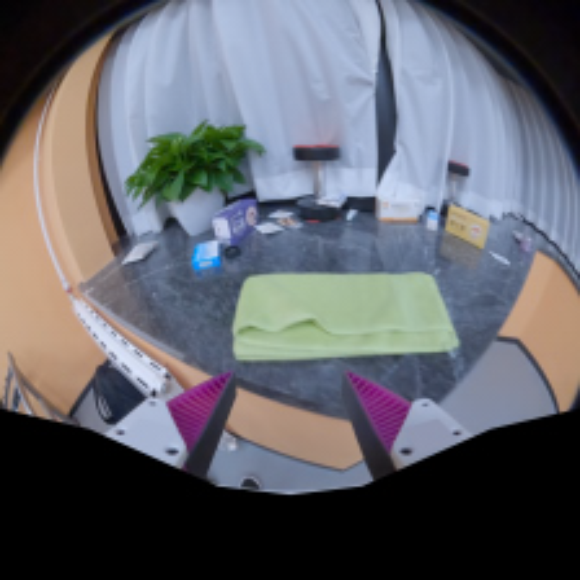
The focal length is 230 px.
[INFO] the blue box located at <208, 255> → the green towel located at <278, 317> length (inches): 12.8
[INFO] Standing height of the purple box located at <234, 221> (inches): 3.8
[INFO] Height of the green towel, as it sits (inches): 1.7
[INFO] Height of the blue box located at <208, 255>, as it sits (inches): 1.1
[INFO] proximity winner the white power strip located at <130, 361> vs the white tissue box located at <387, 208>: white power strip
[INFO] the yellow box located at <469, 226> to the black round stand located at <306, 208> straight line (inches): 23.5
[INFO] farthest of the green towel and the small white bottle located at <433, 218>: small white bottle
